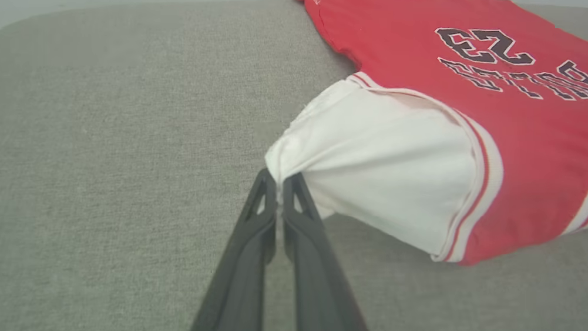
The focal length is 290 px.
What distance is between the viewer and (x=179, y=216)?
183 millimetres

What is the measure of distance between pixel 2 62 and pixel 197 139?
0.259 m

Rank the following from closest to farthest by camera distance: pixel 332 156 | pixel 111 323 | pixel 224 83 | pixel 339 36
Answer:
pixel 332 156 < pixel 111 323 < pixel 224 83 < pixel 339 36

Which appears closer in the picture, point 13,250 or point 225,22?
point 13,250

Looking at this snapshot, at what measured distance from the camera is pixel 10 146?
211 mm

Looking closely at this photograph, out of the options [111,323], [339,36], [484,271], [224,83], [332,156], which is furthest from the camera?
[339,36]

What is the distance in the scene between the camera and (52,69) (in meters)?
0.269

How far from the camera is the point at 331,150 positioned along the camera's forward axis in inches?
4.12

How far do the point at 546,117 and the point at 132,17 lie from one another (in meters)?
0.438

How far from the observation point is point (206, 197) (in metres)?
0.191

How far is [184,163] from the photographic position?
0.670 feet

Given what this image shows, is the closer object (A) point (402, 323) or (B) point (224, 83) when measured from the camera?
(A) point (402, 323)

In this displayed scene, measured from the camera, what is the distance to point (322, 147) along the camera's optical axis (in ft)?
0.342

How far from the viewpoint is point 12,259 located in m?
0.164

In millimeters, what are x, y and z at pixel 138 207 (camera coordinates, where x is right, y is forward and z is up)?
(-100, 185, -27)

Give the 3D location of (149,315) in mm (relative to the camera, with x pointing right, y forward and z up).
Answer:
(-78, 154, -81)

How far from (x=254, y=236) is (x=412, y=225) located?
83mm

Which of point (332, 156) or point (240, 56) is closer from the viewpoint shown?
point (332, 156)

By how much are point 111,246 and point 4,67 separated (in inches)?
10.35

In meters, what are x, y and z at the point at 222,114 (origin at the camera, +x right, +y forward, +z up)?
(-0.058, 0.234, 0.042)

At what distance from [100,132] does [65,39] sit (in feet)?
0.581

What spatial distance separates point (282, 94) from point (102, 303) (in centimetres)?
19.2

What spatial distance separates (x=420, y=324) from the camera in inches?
6.43
